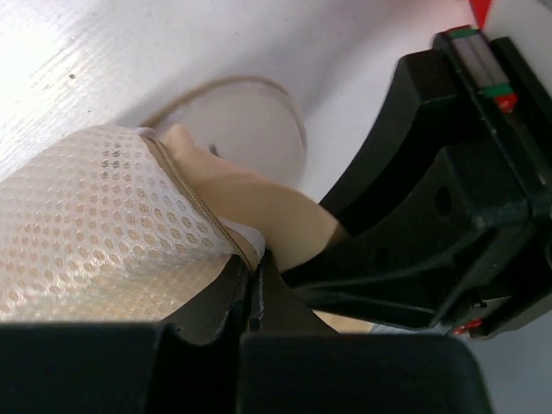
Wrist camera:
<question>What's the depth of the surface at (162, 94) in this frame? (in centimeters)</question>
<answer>around 26.0 cm</answer>
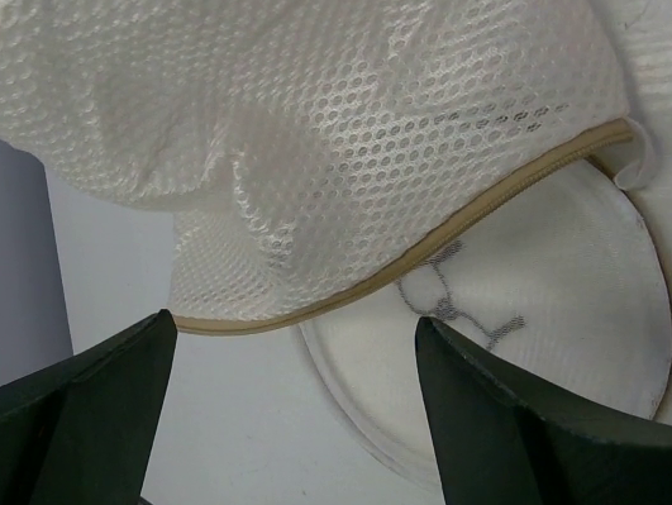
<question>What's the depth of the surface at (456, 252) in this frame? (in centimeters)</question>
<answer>around 20.0 cm</answer>
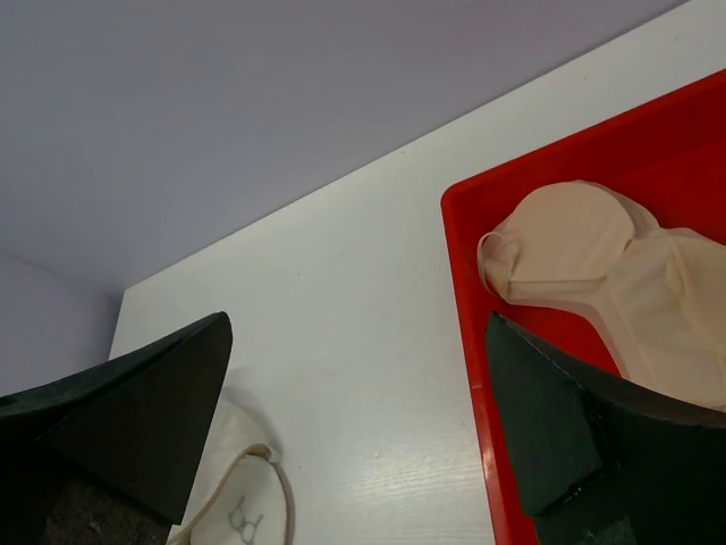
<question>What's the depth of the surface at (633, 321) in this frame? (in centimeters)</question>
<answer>around 36.6 cm</answer>
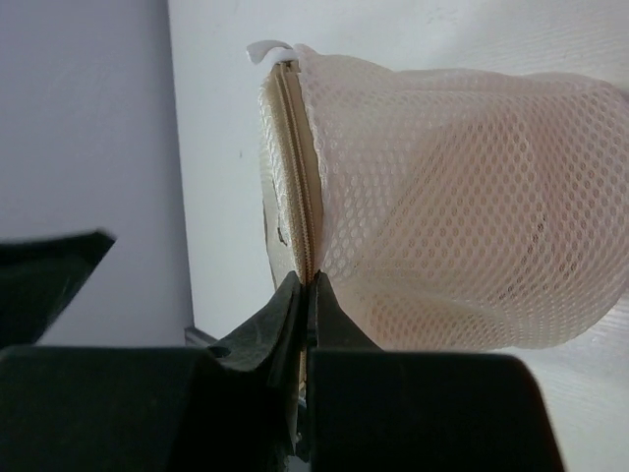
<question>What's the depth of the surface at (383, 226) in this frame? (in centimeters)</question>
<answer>around 14.8 cm</answer>
